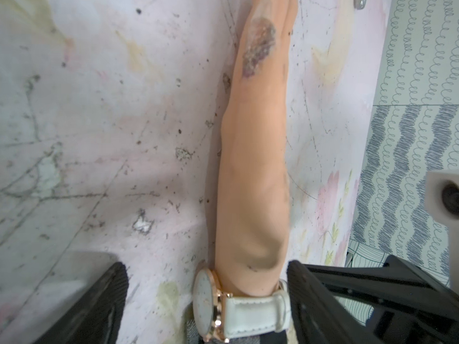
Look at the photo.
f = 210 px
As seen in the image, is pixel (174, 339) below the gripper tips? yes
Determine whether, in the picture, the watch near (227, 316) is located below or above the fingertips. below
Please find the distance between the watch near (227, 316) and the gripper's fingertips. 2.4 cm
